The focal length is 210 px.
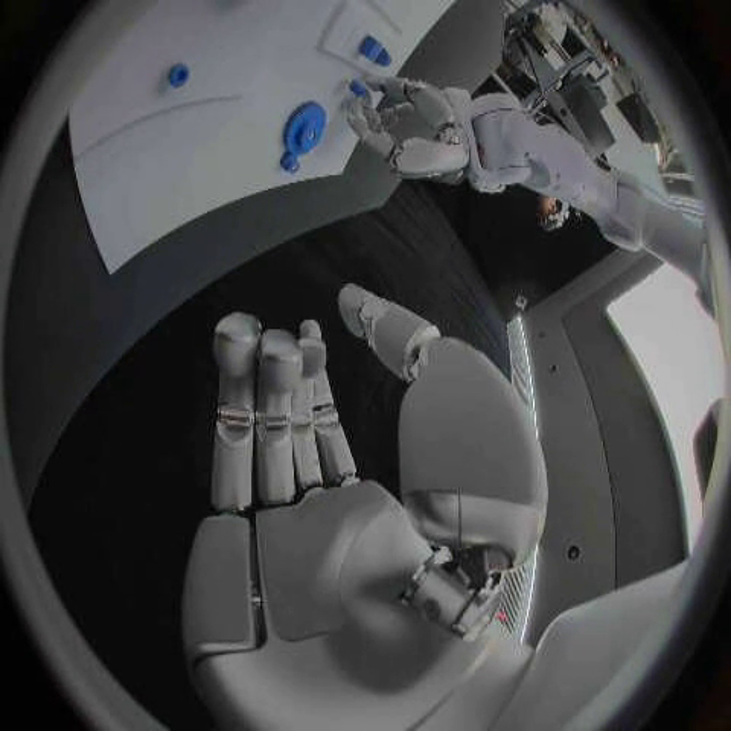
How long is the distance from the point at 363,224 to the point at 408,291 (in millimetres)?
481

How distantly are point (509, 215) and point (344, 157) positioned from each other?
304.4 centimetres

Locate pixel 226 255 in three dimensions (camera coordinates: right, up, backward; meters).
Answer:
(-0.206, 0.135, -0.258)

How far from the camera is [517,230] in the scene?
2138 mm

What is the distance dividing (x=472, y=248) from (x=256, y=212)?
322.4cm

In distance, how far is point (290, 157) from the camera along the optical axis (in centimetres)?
19.8

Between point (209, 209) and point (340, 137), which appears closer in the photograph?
point (209, 209)

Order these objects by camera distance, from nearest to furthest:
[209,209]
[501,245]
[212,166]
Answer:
[212,166]
[209,209]
[501,245]

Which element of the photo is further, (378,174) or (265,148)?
(378,174)

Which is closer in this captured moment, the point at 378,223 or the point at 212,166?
the point at 212,166

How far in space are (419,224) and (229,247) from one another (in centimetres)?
192.3

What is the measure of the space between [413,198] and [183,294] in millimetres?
2216

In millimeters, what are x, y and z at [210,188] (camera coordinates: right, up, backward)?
(-159, 150, -151)

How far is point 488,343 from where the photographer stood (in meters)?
1.951

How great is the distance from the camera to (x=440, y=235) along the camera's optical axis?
6.584 ft

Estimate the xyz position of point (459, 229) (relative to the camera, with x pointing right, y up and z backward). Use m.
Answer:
(1.440, 1.565, -2.509)

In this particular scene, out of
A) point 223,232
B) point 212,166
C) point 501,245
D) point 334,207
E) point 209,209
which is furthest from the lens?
point 501,245

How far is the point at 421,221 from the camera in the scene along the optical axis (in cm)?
178.1

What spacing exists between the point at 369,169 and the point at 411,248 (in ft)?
4.074

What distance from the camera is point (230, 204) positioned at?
0.647ft

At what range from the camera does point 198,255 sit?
20.6cm

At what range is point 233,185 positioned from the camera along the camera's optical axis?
0.572ft

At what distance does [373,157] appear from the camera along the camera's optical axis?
380 millimetres
